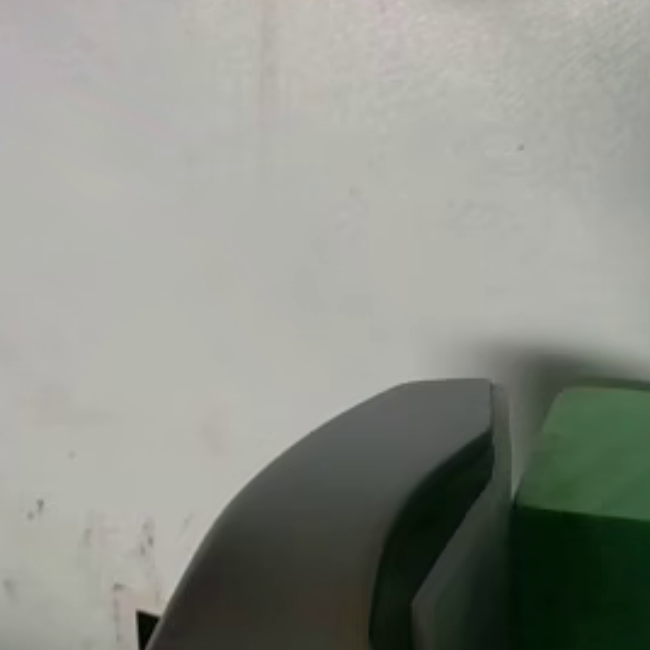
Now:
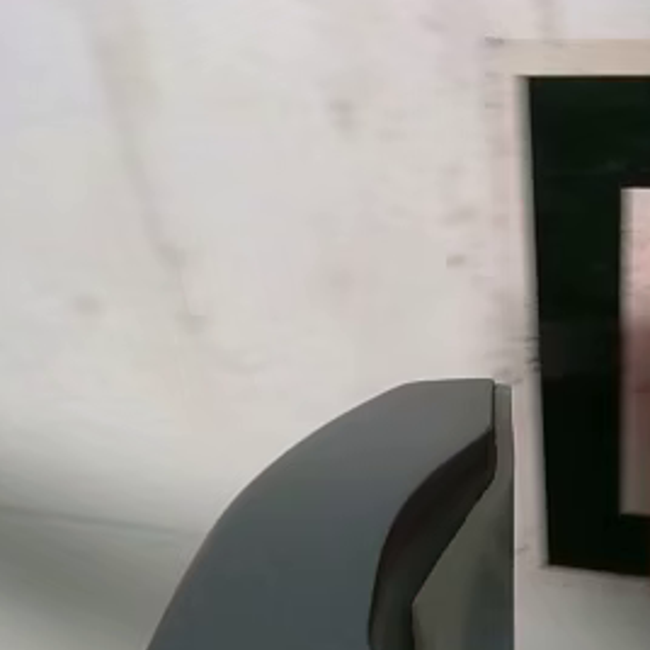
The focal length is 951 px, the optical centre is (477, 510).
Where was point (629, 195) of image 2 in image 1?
out of view
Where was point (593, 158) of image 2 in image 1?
out of view
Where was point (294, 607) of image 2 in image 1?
on the gripper
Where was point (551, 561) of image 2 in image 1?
out of view
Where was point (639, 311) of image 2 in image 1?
out of view
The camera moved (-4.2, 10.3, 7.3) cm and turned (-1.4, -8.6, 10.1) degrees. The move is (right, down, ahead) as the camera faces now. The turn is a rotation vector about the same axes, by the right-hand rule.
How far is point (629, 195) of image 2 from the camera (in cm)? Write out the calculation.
Same point in image 1: out of view, so can't triangulate
Estimated depth ≈ 16.3 cm
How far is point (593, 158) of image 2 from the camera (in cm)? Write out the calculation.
Same point in image 1: out of view, so can't triangulate
Estimated depth ≈ 16.1 cm
